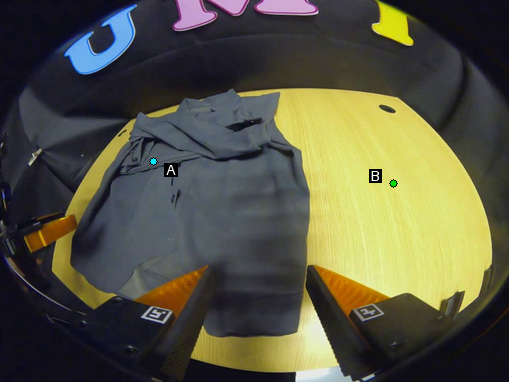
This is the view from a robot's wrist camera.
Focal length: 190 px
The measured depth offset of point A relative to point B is 0.123 metres.
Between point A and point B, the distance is 0.487 metres.
